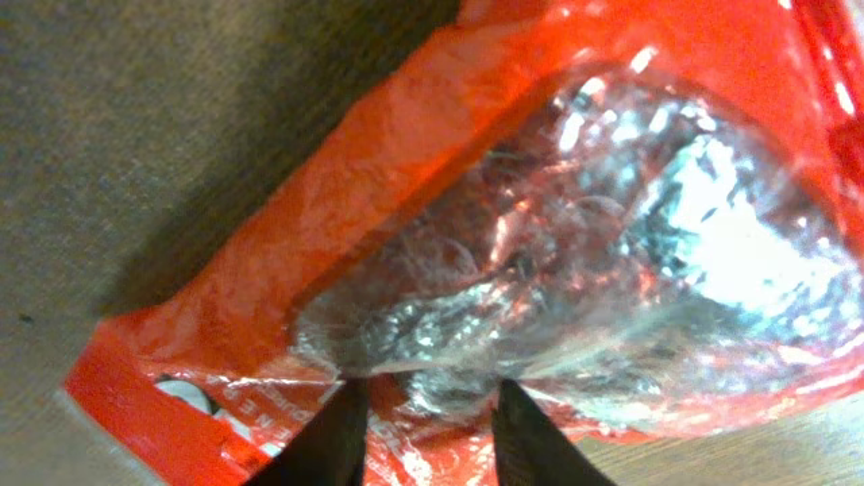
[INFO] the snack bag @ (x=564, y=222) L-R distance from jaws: Right 2.2 centimetres
